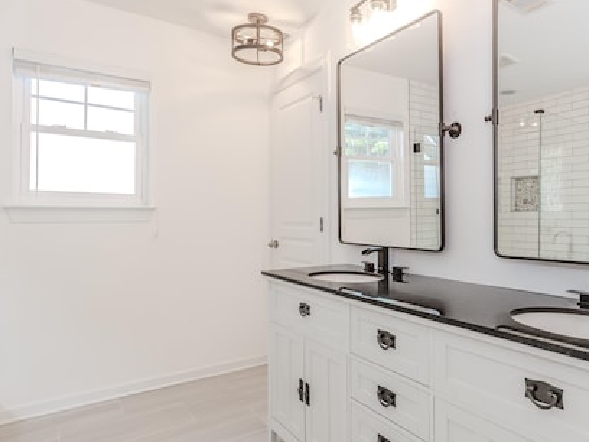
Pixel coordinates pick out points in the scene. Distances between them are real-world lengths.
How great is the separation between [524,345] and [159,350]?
277 centimetres

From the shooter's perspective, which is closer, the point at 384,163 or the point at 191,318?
the point at 384,163

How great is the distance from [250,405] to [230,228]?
132cm

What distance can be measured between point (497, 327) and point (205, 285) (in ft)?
8.52

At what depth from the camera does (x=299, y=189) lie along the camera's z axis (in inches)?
122

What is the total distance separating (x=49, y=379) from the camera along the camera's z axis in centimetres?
290

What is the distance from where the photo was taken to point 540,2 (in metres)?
1.40

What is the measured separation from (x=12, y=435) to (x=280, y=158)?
236cm

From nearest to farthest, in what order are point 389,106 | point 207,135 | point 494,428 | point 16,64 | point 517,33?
point 494,428 < point 517,33 < point 389,106 < point 16,64 < point 207,135

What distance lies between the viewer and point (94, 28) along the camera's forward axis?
2.97 meters

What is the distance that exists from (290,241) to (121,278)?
119cm

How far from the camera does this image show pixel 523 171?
4.87ft

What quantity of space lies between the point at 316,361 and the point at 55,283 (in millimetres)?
1942

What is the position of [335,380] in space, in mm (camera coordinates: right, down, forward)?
(180, 654, 1696)

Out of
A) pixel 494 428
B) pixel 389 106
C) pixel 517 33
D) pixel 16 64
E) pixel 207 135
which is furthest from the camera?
pixel 207 135

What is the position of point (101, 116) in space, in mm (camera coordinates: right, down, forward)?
(-1298, -727, 3060)

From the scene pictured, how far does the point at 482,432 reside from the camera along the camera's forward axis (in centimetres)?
107

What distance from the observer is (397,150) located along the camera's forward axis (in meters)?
2.13

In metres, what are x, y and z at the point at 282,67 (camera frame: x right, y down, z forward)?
(-0.08, -1.25, 3.37)

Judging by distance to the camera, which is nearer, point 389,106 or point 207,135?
point 389,106

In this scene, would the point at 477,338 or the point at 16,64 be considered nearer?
the point at 477,338

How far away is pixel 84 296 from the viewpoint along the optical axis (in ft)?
9.77

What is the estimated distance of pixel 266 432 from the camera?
238cm
